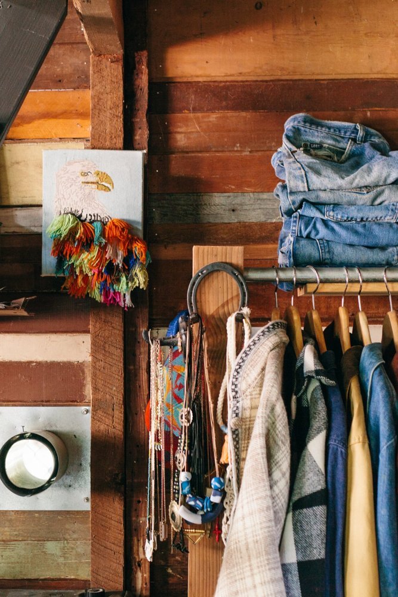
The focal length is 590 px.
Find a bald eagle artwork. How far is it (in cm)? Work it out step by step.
Position in the image: (90, 194)
Edges: (43, 227), (143, 156)
Size in the image = √((143 - 43)² + (227 - 156)²) = 123 px
Physical size ≈ 36.6 cm
Depth = focal length · physical size / size in the image = 590 · 36.6 / 123 = 175.6 cm
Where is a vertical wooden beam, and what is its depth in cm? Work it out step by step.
Position in the image: (107, 362)
Edges: (107, 57), (107, 588)
Size in the image = 588 - 57 = 531 px
Physical size ≈ 159.0 cm
Depth = focal length · physical size / size in the image = 590 · 159.0 / 531 = 176.7 cm
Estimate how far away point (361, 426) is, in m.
1.200
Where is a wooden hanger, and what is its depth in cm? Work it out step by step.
Position in the image: (315, 320)
Edges: (310, 265), (321, 353)
Size in the image = √((321 - 310)² + (353 - 265)²) = 89 px
Physical size ≈ 20.4 cm
Depth = focal length · physical size / size in the image = 590 · 20.4 / 89 = 135.2 cm
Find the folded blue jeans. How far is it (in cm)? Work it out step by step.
Position in the image: (332, 156)
Edges: (277, 150), (397, 162)
Size in the image = √((397 - 277)² + (162 - 150)²) = 121 px
Physical size ≈ 34.2 cm
Depth = focal length · physical size / size in the image = 590 · 34.2 / 121 = 166.8 cm
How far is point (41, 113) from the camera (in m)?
1.861
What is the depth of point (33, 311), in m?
1.827
